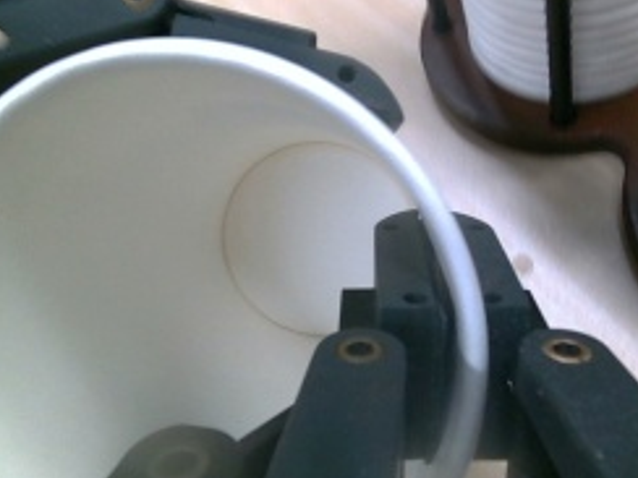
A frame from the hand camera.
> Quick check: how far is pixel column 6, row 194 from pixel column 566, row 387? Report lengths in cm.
8.4 cm.
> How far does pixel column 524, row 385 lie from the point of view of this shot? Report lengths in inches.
2.6 in.
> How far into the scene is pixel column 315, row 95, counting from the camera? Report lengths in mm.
76 mm.
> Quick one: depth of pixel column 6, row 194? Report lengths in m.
0.091 m.
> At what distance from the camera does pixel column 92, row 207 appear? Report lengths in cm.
10.4 cm.
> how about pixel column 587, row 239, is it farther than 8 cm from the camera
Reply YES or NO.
YES.
